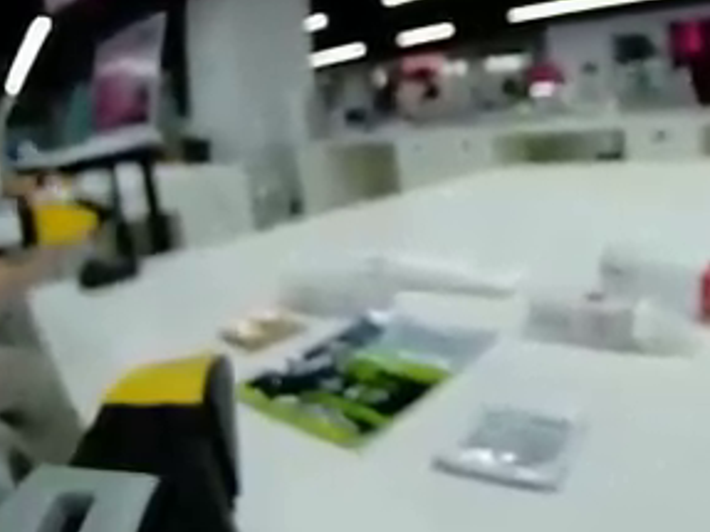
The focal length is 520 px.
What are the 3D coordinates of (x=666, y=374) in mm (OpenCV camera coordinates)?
(191, 80, 291)

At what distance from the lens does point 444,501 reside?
233 millimetres

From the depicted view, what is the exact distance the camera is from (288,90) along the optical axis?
460.4cm

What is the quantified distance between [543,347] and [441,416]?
0.112 meters

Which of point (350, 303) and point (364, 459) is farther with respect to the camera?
point (350, 303)

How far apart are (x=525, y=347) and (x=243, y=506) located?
0.236m

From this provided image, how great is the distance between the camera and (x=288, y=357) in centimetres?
41.8

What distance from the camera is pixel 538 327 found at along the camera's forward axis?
38.7 centimetres

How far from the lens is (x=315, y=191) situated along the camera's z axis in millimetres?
3914

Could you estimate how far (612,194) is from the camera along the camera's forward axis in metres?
0.815

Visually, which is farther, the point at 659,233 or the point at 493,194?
the point at 493,194

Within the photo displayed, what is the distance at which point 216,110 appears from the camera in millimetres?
4621

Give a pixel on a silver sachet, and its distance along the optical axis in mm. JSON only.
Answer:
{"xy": [513, 444], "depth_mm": 263}

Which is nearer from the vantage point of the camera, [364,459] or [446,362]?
[364,459]

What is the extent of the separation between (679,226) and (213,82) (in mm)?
4661

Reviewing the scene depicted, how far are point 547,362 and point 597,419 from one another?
0.082 m

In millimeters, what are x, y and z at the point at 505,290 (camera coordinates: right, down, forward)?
(141, 25, 486)

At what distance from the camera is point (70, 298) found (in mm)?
604
